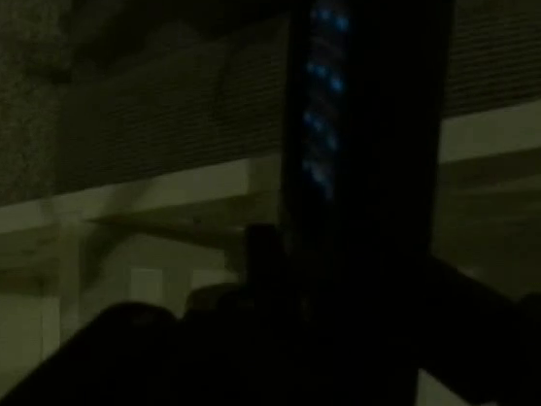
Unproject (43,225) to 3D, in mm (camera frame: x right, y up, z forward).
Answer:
(-98, -10, 299)

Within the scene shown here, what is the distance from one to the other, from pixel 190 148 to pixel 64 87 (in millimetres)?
231

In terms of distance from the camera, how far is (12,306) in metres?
0.618

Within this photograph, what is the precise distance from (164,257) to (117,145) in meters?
0.368

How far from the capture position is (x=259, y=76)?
56.1 centimetres

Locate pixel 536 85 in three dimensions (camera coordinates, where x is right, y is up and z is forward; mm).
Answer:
(154, 69, 434)

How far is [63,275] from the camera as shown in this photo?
0.288 m

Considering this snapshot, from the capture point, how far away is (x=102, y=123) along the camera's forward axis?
686 mm

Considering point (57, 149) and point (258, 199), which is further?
point (57, 149)

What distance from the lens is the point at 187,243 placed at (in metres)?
0.333

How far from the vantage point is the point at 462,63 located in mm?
460

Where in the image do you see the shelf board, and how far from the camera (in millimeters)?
(68, 273), 287 millimeters

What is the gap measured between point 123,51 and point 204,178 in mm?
479

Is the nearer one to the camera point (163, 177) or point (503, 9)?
point (163, 177)

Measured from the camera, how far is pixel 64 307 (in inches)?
11.30

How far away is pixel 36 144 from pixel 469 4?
0.461m

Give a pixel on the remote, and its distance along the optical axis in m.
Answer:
(372, 47), 0.118 m

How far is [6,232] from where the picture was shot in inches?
12.36

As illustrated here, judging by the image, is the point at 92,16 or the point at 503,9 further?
the point at 92,16
